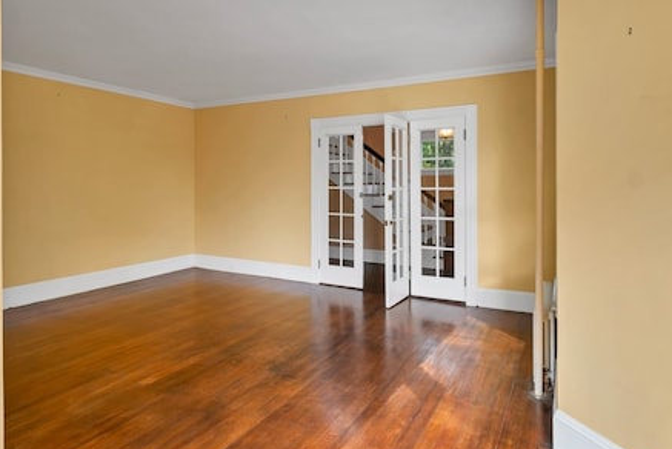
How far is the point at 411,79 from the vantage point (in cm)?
552

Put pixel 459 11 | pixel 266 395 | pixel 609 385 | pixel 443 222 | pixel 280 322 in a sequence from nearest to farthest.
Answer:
pixel 609 385 → pixel 266 395 → pixel 459 11 → pixel 280 322 → pixel 443 222

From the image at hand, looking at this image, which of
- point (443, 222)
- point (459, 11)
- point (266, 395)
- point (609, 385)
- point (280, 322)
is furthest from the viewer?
point (443, 222)

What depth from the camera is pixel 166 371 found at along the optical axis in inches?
129

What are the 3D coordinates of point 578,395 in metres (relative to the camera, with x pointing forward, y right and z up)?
(2.28, 1.13, -0.80)

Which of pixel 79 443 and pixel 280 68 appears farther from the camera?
pixel 280 68

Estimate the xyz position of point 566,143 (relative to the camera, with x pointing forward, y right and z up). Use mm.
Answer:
(2358, 1106, 388)

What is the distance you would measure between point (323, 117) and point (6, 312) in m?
4.19

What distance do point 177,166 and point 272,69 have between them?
257 cm

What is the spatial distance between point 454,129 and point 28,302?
16.5ft

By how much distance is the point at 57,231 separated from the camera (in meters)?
5.31

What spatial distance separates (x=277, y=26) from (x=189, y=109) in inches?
149

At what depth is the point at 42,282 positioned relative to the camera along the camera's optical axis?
16.9ft

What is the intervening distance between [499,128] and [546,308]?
195 cm

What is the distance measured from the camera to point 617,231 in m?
2.08

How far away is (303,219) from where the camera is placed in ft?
20.9

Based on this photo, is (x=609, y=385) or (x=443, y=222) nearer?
(x=609, y=385)

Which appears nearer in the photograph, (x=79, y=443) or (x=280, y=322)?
(x=79, y=443)

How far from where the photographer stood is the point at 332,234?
634 cm

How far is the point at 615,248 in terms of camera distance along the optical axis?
2087 millimetres

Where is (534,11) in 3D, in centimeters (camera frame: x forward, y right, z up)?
(357, 144, 155)

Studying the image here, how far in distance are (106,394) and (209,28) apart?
110 inches

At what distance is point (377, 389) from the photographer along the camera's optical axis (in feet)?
10.0
